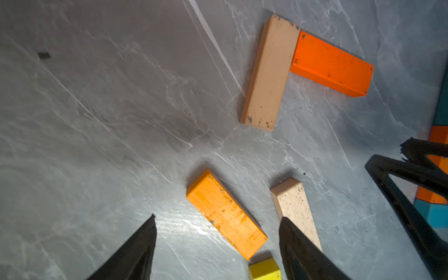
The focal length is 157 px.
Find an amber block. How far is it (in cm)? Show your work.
Pixel: (225, 213)
Opposite edges: (195, 180), (259, 249)
Size in pixels = sqrt((259 - 195)^2 + (249 - 180)^2) = 94 px
Physical size: about 8.9 cm
Distance = focal length * physical size / size in pixels = 157 * 8.9 / 94 = 14.9 cm
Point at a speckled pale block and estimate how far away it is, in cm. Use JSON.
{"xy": [294, 209], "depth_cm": 15.3}
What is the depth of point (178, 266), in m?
0.15
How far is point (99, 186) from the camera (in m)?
0.13
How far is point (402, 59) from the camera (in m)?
0.18
